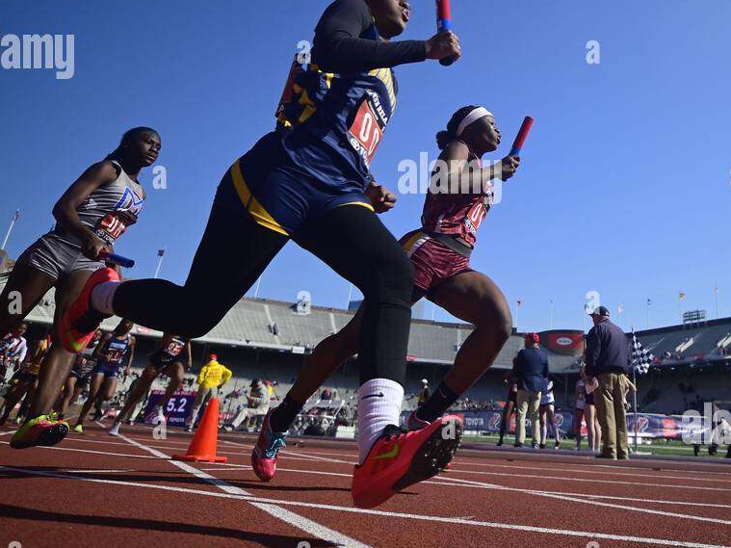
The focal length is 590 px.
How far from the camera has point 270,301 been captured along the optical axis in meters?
58.6

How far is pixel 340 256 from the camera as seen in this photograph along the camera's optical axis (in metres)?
2.37

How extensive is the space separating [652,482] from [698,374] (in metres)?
45.5

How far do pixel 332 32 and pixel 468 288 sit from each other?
5.96 feet

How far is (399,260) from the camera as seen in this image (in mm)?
2274

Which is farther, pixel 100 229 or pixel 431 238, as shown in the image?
pixel 100 229

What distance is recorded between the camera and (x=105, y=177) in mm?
4442

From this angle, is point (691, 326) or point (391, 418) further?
point (691, 326)

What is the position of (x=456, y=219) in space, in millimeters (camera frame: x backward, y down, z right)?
(-3788, -362, 600)

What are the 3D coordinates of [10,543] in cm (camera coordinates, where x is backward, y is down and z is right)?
(-181, 71, -93)

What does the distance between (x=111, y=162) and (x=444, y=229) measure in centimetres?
251

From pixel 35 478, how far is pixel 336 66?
2628 mm

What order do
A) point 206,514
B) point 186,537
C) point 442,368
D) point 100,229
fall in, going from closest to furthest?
1. point 186,537
2. point 206,514
3. point 100,229
4. point 442,368

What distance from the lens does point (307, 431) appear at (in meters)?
19.9

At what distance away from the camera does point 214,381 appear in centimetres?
1387

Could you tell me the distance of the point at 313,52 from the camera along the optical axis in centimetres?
248

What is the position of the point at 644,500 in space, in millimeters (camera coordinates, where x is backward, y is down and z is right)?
(-3657, 1435, 1780)

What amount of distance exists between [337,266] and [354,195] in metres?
0.33

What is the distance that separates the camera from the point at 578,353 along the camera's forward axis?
48.2 meters

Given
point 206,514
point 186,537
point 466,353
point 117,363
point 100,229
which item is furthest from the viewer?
point 117,363

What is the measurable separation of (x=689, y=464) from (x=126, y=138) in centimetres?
847

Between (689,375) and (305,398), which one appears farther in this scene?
(689,375)

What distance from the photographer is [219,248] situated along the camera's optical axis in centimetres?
252
